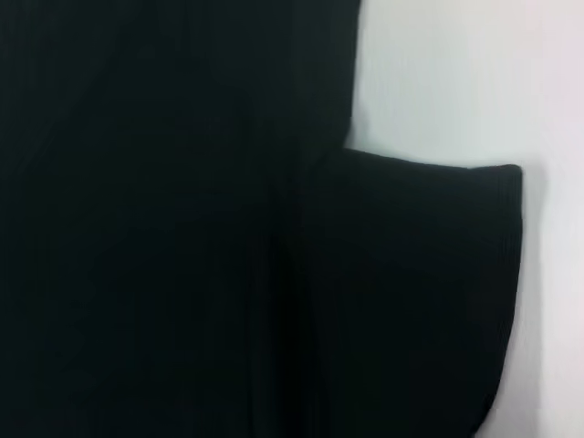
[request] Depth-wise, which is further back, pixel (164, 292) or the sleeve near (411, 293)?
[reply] Pixel (164, 292)
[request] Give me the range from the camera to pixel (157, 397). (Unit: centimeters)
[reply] About 26.2cm
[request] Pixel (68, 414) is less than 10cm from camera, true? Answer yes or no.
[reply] No
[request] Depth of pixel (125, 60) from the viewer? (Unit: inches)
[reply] About 13.6in
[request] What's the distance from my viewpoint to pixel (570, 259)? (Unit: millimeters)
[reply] About 192mm
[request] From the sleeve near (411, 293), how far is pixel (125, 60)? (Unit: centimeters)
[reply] About 23.6cm
